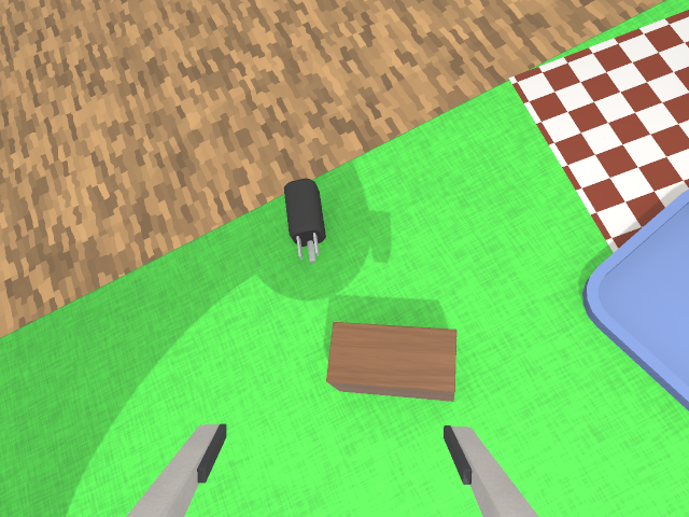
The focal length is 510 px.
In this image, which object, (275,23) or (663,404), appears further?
(275,23)

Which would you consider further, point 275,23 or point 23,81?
point 23,81

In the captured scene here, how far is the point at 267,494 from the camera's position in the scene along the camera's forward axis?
1.121ft

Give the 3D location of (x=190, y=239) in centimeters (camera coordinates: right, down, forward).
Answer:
(-40.7, -5.0, 135.6)

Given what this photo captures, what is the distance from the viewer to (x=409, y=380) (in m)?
0.31

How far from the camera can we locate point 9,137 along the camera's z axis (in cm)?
161.4

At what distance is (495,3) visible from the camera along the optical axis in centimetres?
146.7

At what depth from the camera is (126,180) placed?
57.78 inches

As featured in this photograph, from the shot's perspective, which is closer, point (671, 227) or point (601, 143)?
point (671, 227)

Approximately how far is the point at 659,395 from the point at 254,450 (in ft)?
0.87

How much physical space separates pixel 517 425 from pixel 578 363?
0.06 m

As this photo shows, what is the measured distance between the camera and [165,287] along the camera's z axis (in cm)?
41.4

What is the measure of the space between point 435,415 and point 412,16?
4.671ft

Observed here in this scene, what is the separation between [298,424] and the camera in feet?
1.16

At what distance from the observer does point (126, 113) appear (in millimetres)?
1563

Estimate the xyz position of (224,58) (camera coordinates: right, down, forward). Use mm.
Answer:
(-367, -611, 1575)

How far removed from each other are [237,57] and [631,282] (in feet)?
4.81

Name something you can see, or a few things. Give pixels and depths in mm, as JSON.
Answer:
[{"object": "plug", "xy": [305, 215], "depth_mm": 380}, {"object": "block", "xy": [393, 361], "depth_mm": 313}]
